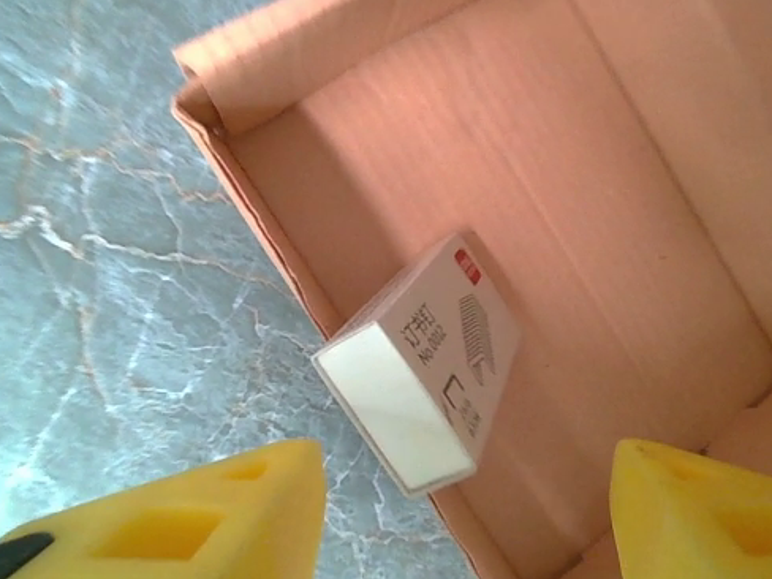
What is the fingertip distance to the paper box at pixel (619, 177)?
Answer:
About 105 mm from the paper box at pixel (619, 177).
